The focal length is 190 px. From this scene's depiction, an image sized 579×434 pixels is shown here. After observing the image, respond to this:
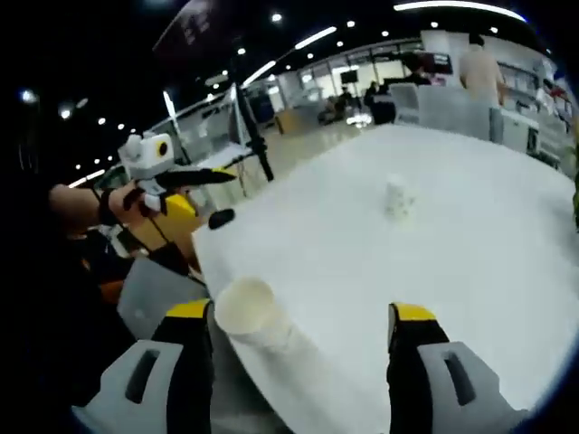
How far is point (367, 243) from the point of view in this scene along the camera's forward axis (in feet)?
1.11

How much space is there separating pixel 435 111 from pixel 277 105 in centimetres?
514.6

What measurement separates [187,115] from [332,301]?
621.5 cm

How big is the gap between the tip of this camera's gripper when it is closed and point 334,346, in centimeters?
14.3

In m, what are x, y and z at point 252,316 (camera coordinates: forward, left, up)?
(0.174, 0.047, -0.097)

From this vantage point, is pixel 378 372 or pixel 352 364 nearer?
pixel 378 372

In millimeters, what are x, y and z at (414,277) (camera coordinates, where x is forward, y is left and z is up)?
(250, -179, -89)

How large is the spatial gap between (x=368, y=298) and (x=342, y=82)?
498.9 centimetres

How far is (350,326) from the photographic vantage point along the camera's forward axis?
0.744ft

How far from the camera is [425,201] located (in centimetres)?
37.6

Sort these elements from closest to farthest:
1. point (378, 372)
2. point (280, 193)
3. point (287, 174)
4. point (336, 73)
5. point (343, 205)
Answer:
point (378, 372) < point (343, 205) < point (280, 193) < point (287, 174) < point (336, 73)

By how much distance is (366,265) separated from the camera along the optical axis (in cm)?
30.2

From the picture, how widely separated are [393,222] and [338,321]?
228mm

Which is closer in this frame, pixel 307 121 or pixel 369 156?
pixel 369 156

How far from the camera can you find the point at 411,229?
0.33m

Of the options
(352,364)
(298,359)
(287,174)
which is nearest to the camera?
(352,364)

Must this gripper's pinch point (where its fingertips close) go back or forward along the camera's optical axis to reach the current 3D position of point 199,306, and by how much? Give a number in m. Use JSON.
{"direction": "back", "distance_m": 0.036}

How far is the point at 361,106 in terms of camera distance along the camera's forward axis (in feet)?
14.30

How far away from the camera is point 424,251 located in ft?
0.91

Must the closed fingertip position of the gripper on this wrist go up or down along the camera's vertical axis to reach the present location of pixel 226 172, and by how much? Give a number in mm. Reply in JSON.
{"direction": "up", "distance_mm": 143}

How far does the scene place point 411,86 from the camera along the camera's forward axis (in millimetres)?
1294

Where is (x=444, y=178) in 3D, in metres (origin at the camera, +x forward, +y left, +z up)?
(0.418, -0.409, 0.117)

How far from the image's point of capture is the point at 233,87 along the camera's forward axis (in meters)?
0.49

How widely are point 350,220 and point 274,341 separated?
295mm

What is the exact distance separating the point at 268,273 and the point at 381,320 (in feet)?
0.73

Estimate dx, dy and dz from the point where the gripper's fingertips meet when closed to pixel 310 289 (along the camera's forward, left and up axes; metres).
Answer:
(0.171, -0.007, -0.058)

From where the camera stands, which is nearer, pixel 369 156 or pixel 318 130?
pixel 369 156
